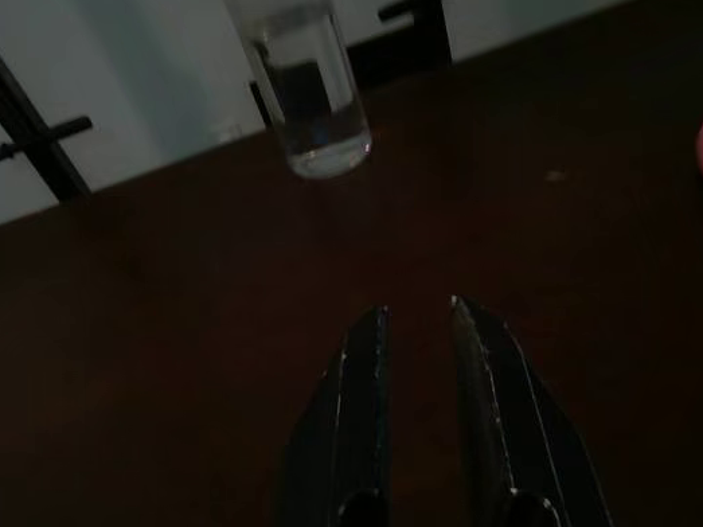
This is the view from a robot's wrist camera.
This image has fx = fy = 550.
Distance of the surface at 581,483 relative to the surface at 281,268? [cm]
roughly 30.8 cm

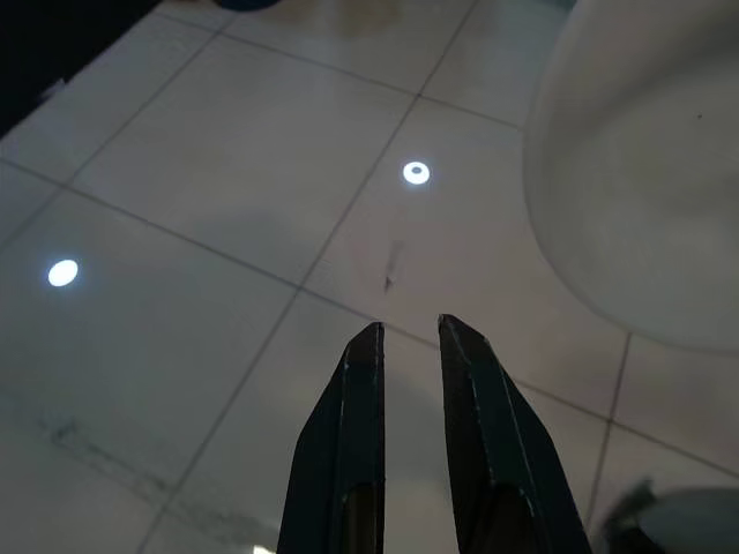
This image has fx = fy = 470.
Distance of the surface at 530,455 relative to the surface at 109,326? [cm]
roughly 95.0 cm

